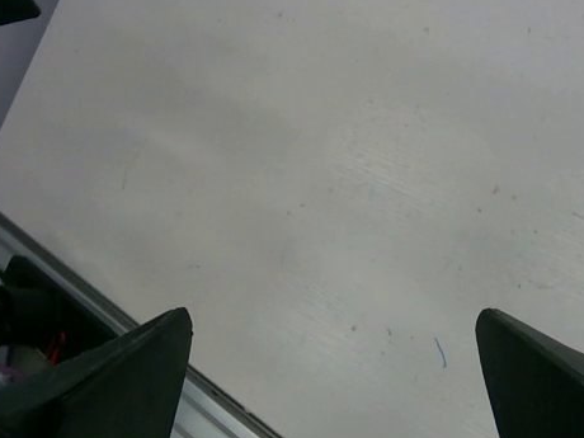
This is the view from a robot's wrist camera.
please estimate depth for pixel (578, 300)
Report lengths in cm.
33.7 centimeters.

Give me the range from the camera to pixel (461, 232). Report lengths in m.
0.388 meters.

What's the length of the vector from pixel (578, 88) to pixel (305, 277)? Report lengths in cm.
26.9 centimeters.

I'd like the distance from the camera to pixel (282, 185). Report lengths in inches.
18.9 inches.

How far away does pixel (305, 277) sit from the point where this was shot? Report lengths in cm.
44.8 centimeters.

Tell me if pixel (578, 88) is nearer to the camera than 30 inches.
Yep.

